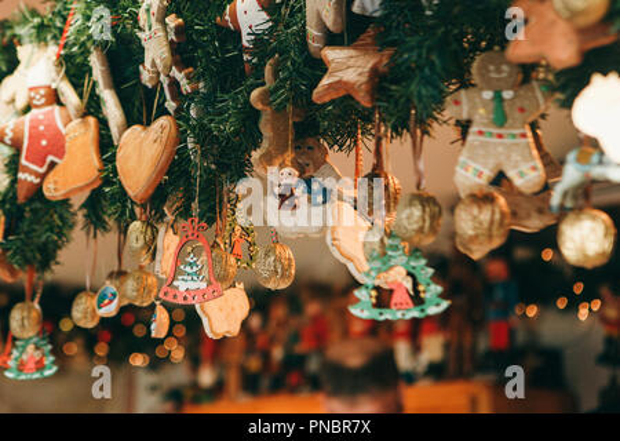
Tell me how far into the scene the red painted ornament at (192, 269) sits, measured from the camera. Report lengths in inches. 34.4in.
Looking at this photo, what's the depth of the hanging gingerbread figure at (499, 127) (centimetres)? 71.3cm.
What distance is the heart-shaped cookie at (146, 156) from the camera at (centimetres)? 90.8cm.
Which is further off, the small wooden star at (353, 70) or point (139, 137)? Point (139, 137).
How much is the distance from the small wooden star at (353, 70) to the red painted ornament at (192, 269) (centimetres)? 24.3cm.
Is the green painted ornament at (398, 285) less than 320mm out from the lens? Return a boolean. False
